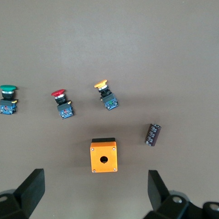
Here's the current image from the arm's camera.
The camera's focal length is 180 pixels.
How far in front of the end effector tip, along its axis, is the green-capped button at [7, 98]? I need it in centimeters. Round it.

33 cm

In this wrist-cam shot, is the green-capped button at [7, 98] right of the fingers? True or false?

false

